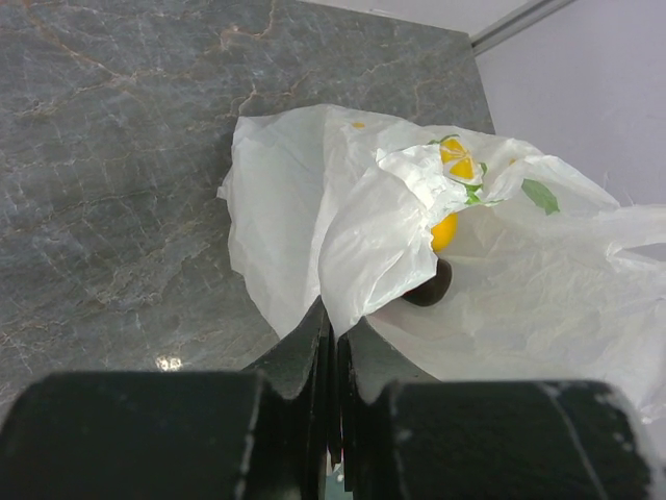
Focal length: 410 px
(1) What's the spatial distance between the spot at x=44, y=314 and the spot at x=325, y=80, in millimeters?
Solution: Roughly 366 mm.
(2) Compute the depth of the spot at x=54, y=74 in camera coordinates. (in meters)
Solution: Roughly 0.300 m.
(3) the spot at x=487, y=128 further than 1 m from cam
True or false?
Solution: False.
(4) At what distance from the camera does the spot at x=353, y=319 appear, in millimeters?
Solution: Roughly 115 mm.
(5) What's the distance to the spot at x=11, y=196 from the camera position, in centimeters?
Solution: Roughly 27.5 cm.
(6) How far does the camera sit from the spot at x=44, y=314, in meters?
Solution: Roughly 0.277 m.
